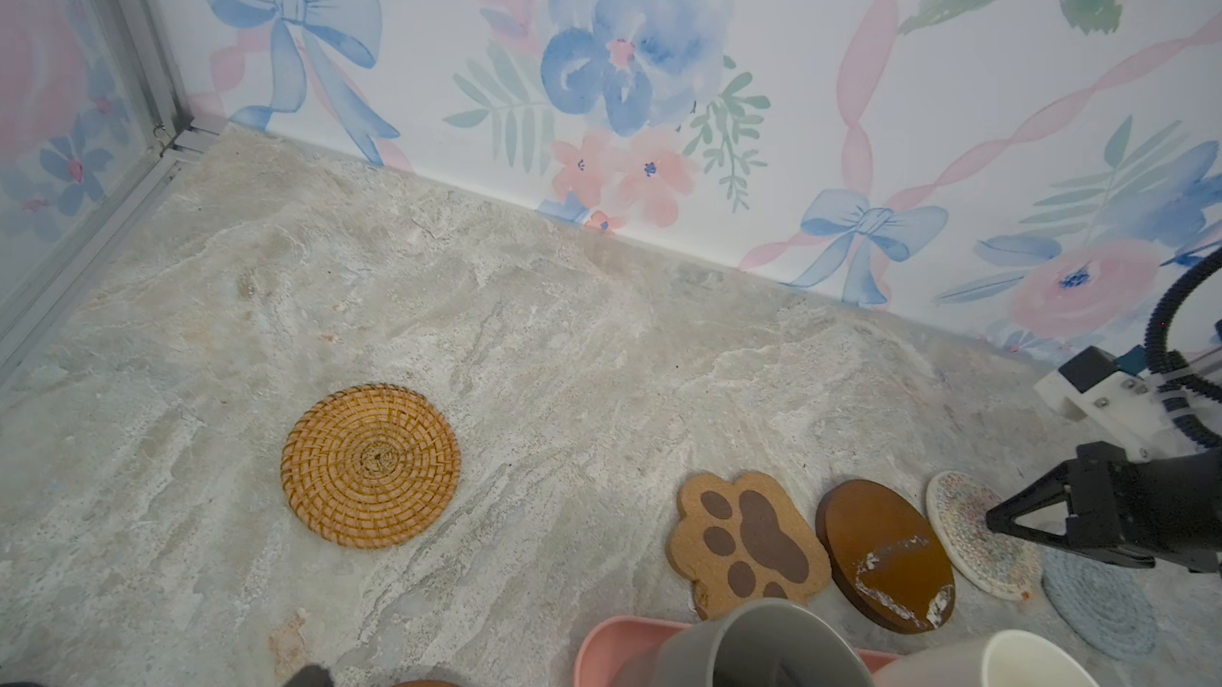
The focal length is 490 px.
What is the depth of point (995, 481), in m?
0.444
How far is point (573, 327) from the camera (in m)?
0.415
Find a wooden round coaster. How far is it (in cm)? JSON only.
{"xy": [892, 571], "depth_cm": 35.5}
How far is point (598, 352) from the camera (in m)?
0.406
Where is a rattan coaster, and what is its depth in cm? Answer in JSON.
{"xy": [370, 459], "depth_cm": 30.7}
